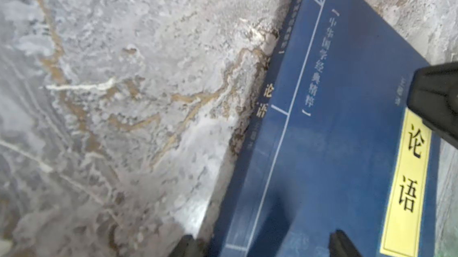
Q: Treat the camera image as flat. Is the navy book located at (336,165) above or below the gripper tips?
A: above
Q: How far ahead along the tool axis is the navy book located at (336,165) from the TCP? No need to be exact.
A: 3 cm
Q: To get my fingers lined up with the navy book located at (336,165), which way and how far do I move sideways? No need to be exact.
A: 3 cm right
